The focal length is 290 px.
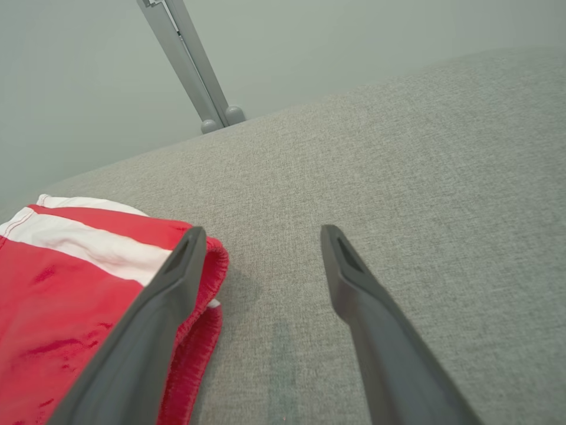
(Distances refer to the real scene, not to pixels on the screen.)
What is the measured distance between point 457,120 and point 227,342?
0.214m

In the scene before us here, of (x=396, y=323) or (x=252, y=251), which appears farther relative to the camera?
(x=252, y=251)

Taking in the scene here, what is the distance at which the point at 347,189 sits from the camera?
19.4 centimetres

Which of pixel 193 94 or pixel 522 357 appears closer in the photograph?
pixel 522 357

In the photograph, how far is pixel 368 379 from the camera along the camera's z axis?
6.8cm

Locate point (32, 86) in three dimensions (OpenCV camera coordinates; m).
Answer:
(-0.496, -0.251, 0.510)

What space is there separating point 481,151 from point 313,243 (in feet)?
0.397

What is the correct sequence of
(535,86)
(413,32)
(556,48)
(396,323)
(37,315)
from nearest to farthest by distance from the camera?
(396,323) → (37,315) → (535,86) → (556,48) → (413,32)

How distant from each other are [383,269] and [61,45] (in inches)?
25.28

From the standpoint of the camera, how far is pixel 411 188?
183 mm

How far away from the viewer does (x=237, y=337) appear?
0.474 ft

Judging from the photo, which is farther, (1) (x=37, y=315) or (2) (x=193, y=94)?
(2) (x=193, y=94)

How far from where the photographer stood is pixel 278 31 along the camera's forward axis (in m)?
0.517

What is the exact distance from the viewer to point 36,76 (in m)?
0.499

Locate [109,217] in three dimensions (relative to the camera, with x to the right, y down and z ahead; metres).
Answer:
(-0.142, 0.004, 0.224)

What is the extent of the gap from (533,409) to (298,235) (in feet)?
0.397

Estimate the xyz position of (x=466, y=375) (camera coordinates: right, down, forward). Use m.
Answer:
(0.071, 0.063, 0.117)

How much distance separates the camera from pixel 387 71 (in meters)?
0.591

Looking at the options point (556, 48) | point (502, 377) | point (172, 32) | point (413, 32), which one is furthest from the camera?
point (413, 32)

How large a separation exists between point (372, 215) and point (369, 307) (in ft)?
0.357

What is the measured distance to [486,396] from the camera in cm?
11.1

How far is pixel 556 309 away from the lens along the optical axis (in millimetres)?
124

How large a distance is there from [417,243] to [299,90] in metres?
0.519
